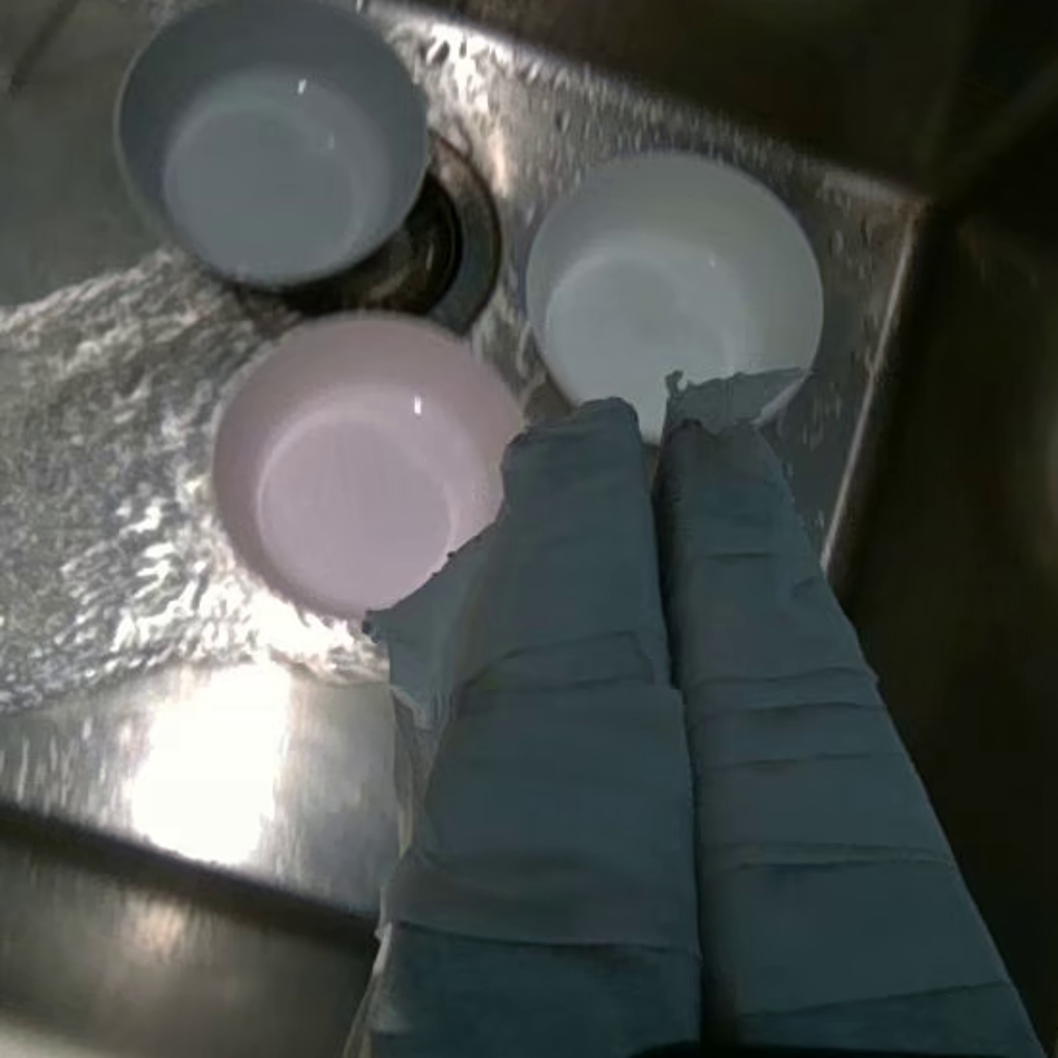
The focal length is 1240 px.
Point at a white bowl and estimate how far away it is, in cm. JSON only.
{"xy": [676, 287], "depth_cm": 53.5}
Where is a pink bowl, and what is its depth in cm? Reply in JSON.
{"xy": [360, 463], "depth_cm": 50.3}
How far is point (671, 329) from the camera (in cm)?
53.2
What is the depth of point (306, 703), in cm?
48.4
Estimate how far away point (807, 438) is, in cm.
53.6
